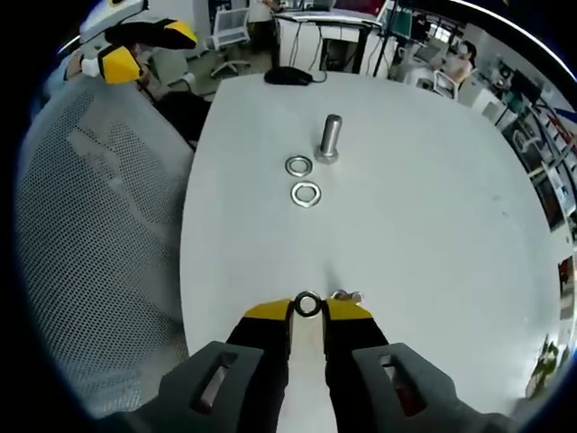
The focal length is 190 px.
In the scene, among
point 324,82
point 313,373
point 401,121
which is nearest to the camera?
point 313,373

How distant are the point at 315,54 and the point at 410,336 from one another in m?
2.025

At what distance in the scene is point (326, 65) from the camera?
1.967 meters

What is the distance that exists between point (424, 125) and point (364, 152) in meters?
0.219

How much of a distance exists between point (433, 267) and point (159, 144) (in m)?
0.396

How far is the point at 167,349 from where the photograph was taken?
132 millimetres

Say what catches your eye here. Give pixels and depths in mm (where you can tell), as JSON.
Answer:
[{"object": "upright stud", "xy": [330, 138], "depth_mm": 215}, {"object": "washer", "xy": [307, 304]}]

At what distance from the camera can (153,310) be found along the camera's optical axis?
0.477 ft

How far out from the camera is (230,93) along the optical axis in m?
0.341

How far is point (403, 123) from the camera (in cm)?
32.0

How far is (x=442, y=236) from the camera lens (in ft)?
0.682

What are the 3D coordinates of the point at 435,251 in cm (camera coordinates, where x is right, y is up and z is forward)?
(17.3, -4.9, 19.9)

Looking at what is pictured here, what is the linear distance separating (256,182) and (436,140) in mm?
376

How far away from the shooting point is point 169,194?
0.712 ft

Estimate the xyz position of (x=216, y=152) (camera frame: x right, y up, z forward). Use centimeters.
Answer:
(-12.7, 9.1, 25.3)

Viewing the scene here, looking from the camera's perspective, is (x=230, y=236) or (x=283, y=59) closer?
(x=230, y=236)

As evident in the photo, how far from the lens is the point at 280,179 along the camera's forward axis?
23.4 centimetres

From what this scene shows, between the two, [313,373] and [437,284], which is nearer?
[313,373]
